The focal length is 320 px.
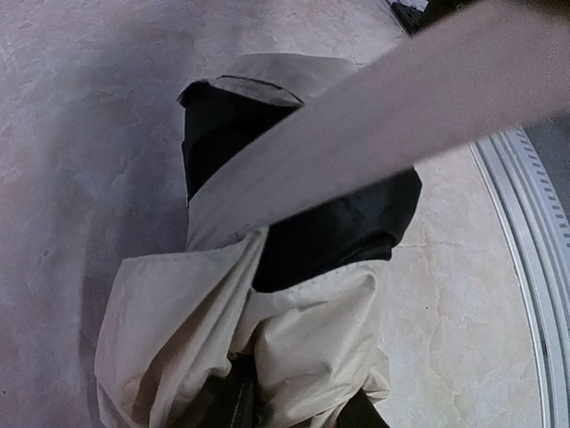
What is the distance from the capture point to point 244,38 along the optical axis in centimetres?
26.1

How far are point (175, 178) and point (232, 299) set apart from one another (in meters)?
0.114

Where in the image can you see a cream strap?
(374, 116)

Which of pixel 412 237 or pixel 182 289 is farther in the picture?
pixel 412 237

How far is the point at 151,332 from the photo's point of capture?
83mm

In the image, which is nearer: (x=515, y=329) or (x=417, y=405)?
(x=417, y=405)

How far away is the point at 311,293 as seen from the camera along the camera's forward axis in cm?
8.0

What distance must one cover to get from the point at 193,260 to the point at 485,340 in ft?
0.613

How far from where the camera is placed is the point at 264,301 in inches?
3.16

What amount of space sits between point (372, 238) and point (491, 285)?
0.160 m

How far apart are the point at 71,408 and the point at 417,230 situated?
0.726 feet

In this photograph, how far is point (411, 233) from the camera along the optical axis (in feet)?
0.628

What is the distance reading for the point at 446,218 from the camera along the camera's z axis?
0.205 m

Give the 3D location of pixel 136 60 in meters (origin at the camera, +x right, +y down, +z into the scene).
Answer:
(-0.124, -0.128, 0.219)

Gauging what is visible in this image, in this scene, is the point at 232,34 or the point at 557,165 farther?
the point at 557,165

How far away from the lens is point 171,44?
9.37 inches

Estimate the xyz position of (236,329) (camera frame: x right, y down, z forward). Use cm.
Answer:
(-1.3, 3.1, 8.1)

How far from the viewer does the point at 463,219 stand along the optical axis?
0.209 metres
